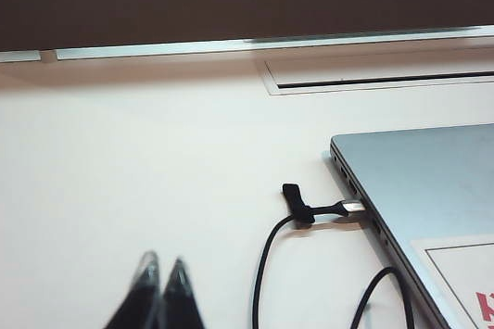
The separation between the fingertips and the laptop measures 29.5 cm.
